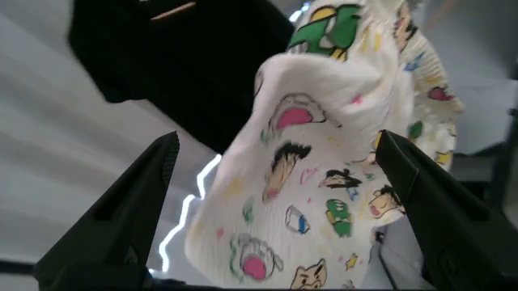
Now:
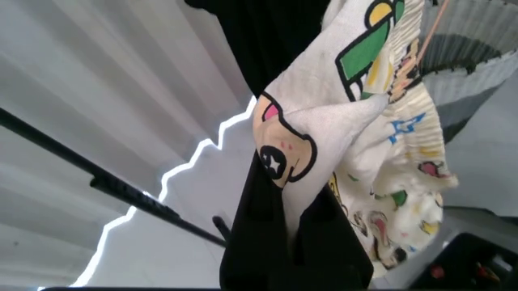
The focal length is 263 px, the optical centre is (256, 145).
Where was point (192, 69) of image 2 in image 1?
[151, 138]
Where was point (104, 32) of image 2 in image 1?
[52, 138]
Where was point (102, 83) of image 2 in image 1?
[67, 185]
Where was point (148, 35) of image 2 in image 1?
[97, 124]
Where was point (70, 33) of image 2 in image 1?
[18, 152]
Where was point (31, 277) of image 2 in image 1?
out of view
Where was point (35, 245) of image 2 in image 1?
out of view
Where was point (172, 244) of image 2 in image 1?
out of view
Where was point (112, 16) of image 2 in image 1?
[55, 121]
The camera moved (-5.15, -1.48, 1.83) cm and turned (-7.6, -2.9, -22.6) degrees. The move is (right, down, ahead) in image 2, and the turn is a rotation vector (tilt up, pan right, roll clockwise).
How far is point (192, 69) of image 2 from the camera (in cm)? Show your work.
Same point in image 1: (151, 138)
Lens distortion: small
With the camera's turn undone = (151, 138) rotated by (7.6, 2.9, 22.6) degrees = (181, 66)
Shift in x = 181 − 192 = -11 px
Pixels from centre = 181 − 256 = -75 px
Depth = (focal length × move right − pixels from centre × move ahead) ÷ shift = (263 × (-5.15) − (-75) × 1.83) ÷ (-11) = (-1354.45 − (-137.25)) ÷ (-11) = -1217.2 ÷ (-11) = 110.7 cm
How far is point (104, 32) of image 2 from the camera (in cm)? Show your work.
Same point in image 1: (52, 138)
Lens distortion: small
With the camera's turn undone = (52, 138) rotated by (7.6, 2.9, 22.6) degrees = (91, 29)
Shift in x = 91 − 104 = -13 px
Pixels from centre = 91 − 256 = -165 px
Depth = (focal length × move right − pixels from centre × move ahead) ÷ shift = (263 × (-5.15) − (-165) × 1.83) ÷ (-13) = (-1354.45 − (-301.95)) ÷ (-13) = -1052.5 ÷ (-13) = 81.0 cm
